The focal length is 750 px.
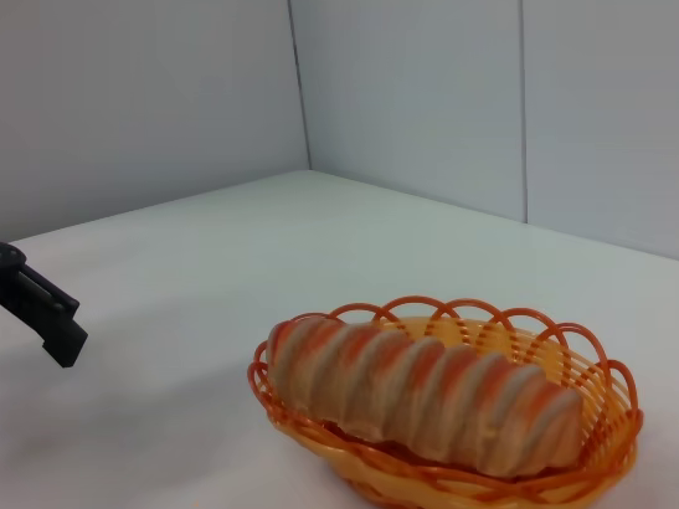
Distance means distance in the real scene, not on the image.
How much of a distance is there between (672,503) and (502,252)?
324 millimetres

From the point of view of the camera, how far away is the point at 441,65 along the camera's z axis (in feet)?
2.33

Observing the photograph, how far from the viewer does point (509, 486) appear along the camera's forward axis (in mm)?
291

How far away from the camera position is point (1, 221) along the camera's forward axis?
0.84 m

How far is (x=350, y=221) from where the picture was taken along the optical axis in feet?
2.47

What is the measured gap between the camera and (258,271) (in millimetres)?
650

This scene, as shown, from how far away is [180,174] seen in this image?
927 millimetres

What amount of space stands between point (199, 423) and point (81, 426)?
0.07m

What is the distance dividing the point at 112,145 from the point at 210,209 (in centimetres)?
13.4

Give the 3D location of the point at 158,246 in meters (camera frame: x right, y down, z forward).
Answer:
(-0.180, -0.008, 0.756)

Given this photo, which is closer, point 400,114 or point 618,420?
point 618,420

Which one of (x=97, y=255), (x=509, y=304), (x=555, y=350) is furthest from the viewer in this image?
(x=97, y=255)

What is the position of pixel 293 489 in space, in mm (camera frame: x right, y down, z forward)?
(-21, 110, 355)

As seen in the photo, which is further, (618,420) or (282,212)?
(282,212)

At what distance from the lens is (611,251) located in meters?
0.59

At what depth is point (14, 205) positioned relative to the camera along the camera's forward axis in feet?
2.77

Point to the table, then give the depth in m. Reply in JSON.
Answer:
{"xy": [370, 243], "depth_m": 0.682}

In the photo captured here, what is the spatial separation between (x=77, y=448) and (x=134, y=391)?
0.195 feet
